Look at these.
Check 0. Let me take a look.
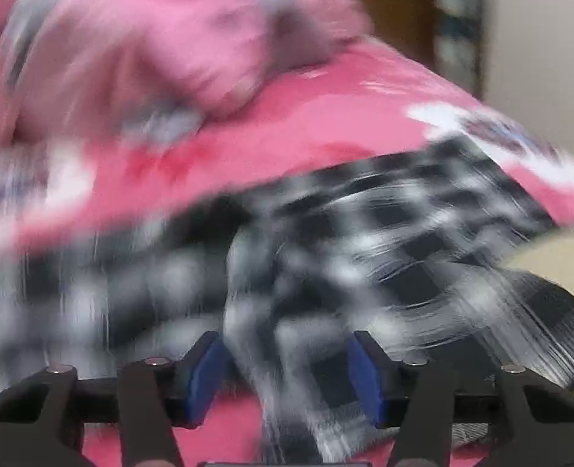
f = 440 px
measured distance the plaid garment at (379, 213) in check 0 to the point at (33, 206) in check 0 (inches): 14.4
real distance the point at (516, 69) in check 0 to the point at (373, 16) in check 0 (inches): 38.6
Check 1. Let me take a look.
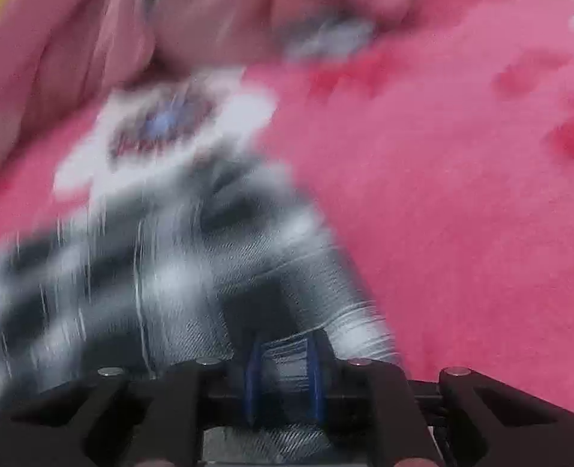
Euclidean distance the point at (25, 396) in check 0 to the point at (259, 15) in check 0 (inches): 26.1
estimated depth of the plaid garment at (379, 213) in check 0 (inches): 15.0
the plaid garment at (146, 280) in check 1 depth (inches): 7.9
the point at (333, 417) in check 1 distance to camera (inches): 3.4
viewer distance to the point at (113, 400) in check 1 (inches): 3.0
